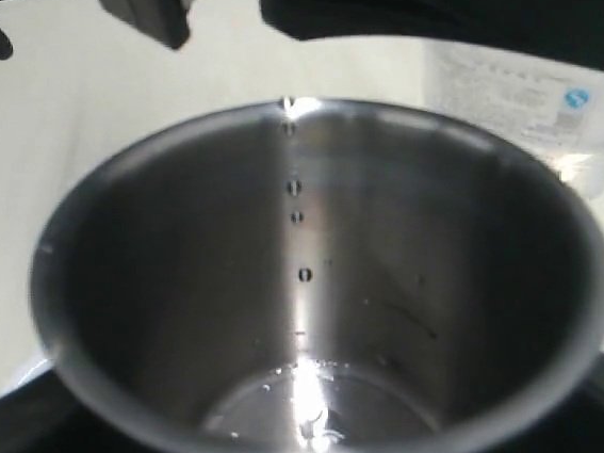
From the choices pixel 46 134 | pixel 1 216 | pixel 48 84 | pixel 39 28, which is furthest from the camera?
pixel 39 28

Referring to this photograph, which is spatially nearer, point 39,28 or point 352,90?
point 352,90

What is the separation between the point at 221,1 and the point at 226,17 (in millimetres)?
40

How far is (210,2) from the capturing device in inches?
18.14

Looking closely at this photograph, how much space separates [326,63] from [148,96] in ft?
0.404

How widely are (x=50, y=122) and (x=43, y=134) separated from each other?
1.5 cm

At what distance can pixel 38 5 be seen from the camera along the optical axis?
0.466 m

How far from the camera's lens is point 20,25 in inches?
17.00

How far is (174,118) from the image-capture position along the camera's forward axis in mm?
313

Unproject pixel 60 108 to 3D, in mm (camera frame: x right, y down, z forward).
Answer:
(-150, -74, 326)

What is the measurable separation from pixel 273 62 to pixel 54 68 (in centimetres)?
15.3

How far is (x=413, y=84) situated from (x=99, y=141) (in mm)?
195

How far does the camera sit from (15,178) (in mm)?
272

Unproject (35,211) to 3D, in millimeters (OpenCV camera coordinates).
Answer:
(-127, -7, 251)

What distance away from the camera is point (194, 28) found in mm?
418

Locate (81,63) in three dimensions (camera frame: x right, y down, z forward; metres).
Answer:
(-0.158, -0.117, 0.374)

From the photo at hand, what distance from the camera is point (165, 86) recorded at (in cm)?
34.4

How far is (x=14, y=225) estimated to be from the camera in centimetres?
24.4

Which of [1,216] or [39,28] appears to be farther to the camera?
[39,28]

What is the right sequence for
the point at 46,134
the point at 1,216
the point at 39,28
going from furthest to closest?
1. the point at 39,28
2. the point at 46,134
3. the point at 1,216

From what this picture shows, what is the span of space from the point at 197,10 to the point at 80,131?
19.8 centimetres

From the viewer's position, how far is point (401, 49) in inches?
14.85
